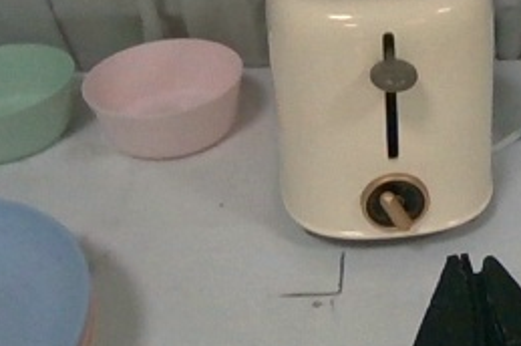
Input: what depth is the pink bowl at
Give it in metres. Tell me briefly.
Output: 0.652 meters.
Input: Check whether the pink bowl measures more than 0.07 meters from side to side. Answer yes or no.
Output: Yes.
